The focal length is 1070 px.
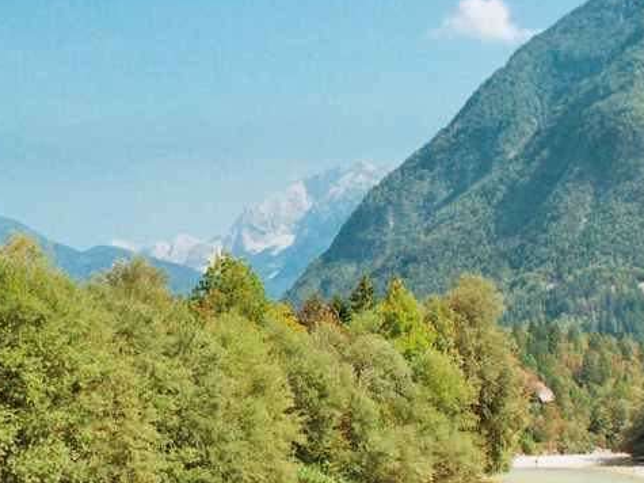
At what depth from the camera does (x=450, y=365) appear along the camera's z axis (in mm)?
50206

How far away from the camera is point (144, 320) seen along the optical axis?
1156 inches

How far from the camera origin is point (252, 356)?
34.0 m

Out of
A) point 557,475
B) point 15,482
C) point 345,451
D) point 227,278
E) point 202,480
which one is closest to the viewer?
point 15,482

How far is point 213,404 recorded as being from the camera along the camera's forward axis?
95.2 feet

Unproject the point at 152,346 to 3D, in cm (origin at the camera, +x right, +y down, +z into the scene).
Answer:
(-439, 277, 2883)

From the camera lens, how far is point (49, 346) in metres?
24.6

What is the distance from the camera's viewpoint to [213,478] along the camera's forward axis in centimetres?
2803

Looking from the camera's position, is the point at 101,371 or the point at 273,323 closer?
the point at 101,371

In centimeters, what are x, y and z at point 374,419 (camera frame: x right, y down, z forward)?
(207, 694, 4160)

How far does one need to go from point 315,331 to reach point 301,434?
1230 centimetres

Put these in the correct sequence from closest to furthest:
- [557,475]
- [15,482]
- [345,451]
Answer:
[15,482] < [345,451] < [557,475]

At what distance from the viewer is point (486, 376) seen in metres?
56.9

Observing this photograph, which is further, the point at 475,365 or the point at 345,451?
the point at 475,365

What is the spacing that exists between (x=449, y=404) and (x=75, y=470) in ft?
86.5

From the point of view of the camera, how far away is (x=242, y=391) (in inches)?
1277

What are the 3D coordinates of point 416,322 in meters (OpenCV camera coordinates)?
(5.20, 4.42, 58.39)

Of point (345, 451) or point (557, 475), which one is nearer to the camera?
point (345, 451)

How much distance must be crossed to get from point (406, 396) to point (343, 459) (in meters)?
4.96

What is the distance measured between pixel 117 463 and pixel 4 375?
12.1ft

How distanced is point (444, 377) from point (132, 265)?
14.6m

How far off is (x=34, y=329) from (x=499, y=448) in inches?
1457

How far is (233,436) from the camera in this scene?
2915cm
